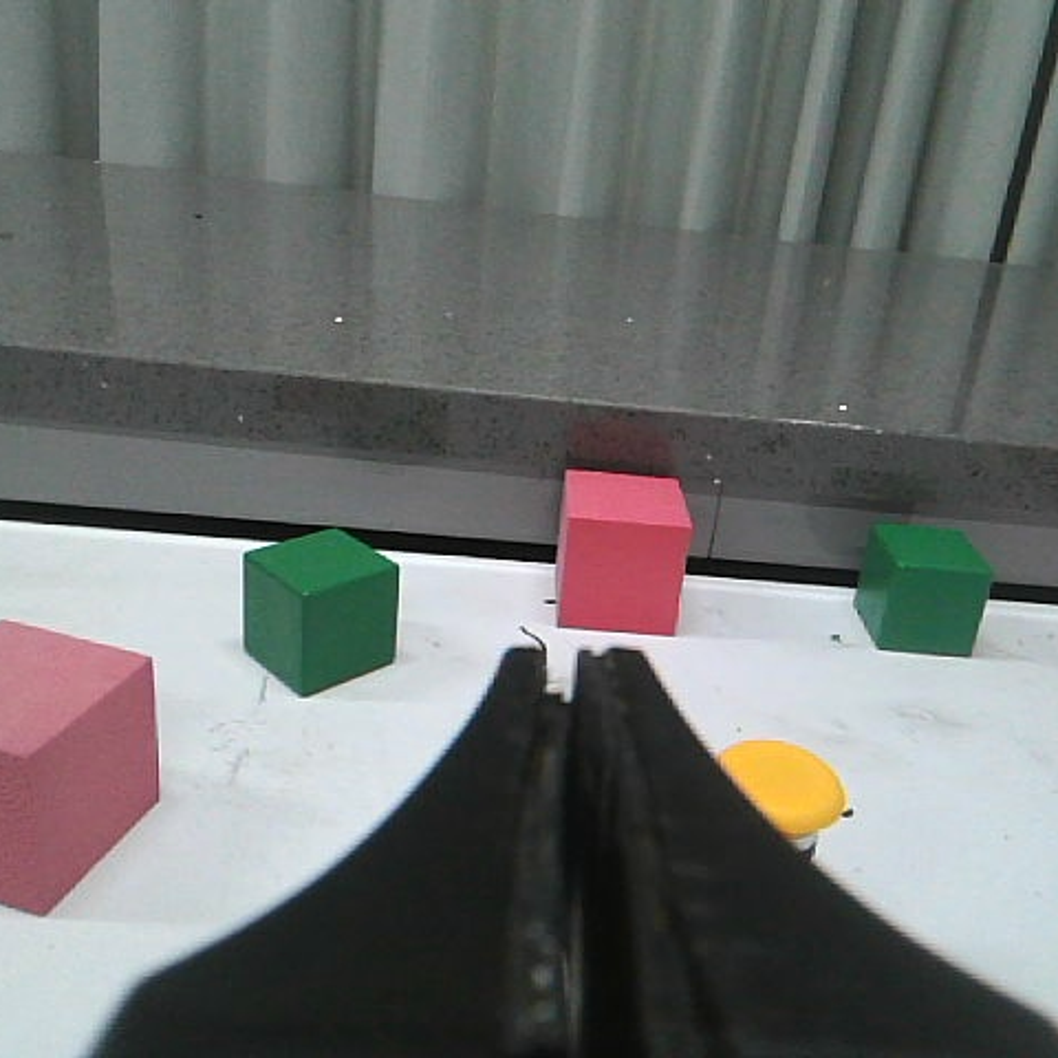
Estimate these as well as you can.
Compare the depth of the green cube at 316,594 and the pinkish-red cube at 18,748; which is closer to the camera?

the pinkish-red cube

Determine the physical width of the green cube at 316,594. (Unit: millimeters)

64 millimeters

